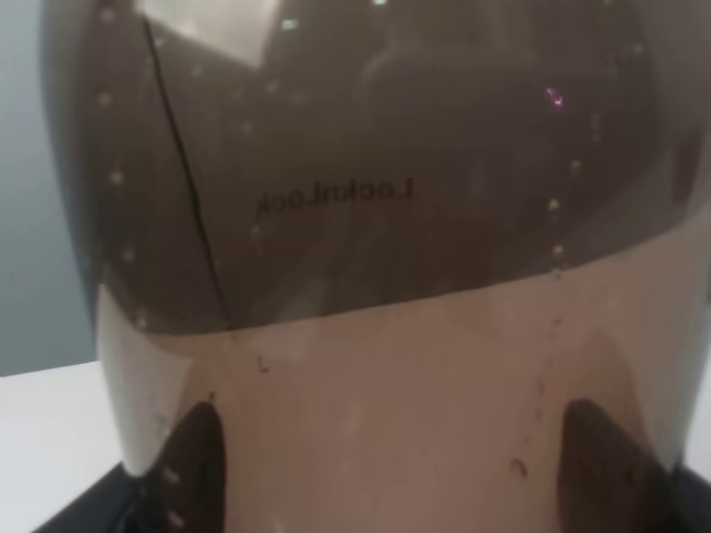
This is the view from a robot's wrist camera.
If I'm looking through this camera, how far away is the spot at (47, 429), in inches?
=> ~9.9 inches
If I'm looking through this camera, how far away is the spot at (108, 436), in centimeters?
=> ~24.4 centimeters
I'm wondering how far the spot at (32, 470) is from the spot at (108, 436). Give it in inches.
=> ~1.0 inches
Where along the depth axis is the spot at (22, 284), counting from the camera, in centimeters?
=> ~36.8 centimeters
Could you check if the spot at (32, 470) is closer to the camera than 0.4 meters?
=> yes
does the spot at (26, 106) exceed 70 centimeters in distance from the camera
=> no
